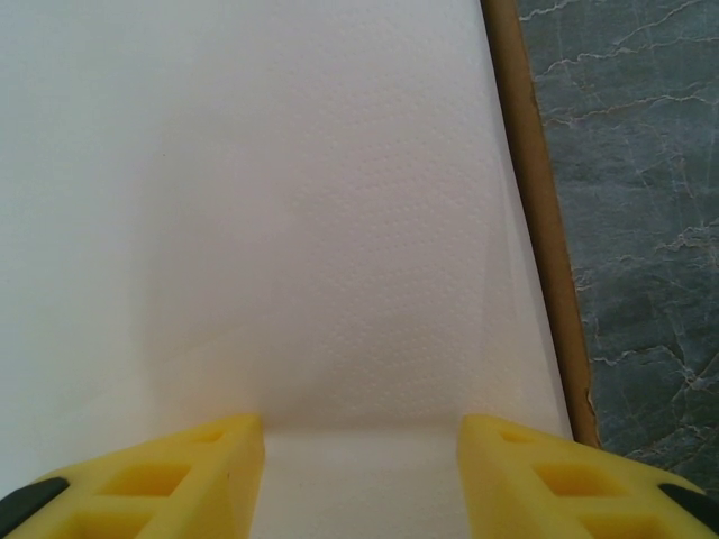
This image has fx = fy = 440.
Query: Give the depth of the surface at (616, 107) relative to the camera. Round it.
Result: roughly 0.14 metres
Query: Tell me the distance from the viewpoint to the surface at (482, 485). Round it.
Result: roughly 0.08 metres
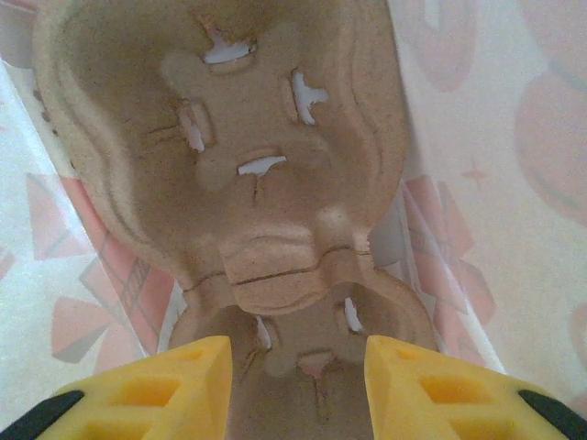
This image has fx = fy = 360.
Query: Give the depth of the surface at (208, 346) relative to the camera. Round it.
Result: roughly 0.08 metres
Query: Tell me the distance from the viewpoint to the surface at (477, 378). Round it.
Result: roughly 0.07 metres
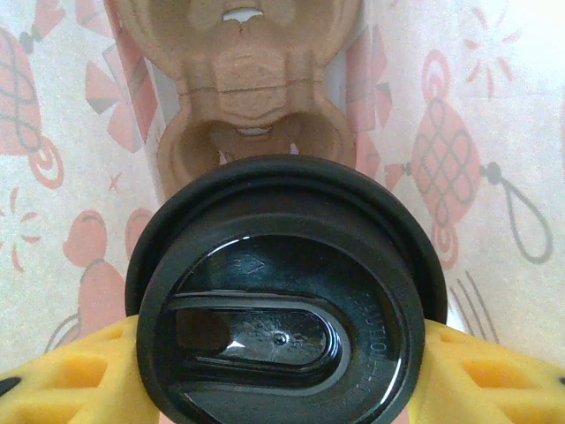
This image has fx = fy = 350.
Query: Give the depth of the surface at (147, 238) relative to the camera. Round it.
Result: roughly 0.09 metres
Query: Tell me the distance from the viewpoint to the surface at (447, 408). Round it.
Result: roughly 0.06 metres
